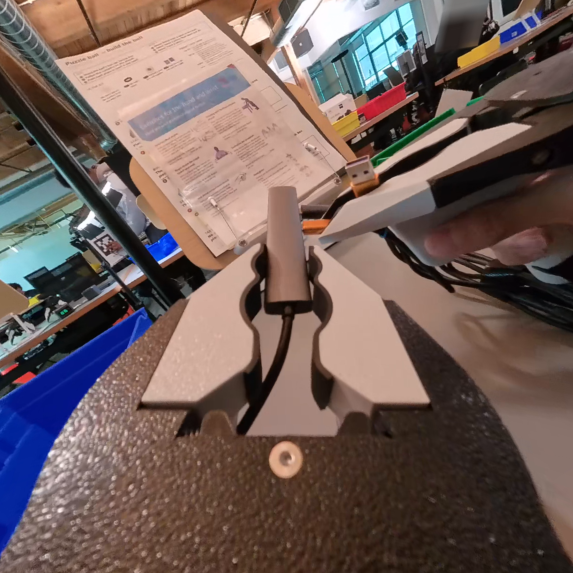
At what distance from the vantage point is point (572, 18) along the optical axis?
233.5 centimetres

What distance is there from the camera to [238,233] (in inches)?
15.77

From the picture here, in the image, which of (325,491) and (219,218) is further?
(219,218)

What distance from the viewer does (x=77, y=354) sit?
1.214ft

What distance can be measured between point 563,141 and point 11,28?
143.12 inches

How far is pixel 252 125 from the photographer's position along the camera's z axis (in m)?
0.45

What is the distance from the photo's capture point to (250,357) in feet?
0.25

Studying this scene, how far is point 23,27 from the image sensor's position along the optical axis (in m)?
2.12

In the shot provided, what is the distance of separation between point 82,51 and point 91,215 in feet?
14.73

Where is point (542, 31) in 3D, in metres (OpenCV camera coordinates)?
(2.308, -2.311, 2.310)

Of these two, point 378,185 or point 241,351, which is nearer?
point 241,351

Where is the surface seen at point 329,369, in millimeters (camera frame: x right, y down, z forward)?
(11, 22, 72)

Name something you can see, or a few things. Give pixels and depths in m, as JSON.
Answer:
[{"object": "slim grey USB hub", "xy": [284, 232], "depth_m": 0.143}, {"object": "plug", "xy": [361, 175], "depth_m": 0.142}]

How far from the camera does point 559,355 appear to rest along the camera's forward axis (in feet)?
0.57

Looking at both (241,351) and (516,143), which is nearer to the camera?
(241,351)

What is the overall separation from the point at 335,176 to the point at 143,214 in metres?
1.58

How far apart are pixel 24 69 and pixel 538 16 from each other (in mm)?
5593

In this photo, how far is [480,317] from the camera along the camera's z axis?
0.23 m
